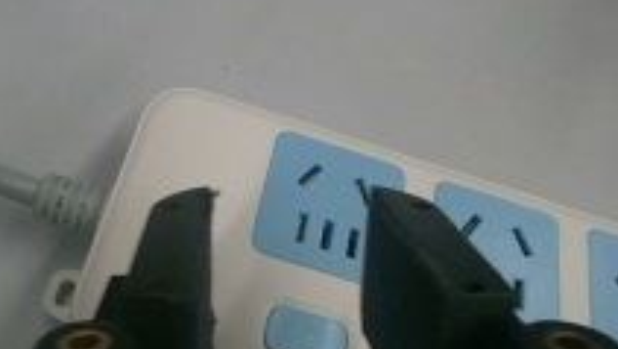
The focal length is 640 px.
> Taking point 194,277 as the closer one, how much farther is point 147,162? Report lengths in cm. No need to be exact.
Point 147,162 is farther by 7 cm.
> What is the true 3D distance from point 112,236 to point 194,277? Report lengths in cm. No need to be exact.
Just about 7 cm.
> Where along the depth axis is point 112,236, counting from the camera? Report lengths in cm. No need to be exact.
About 14 cm from the camera.
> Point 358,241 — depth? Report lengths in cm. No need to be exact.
Around 15 cm.
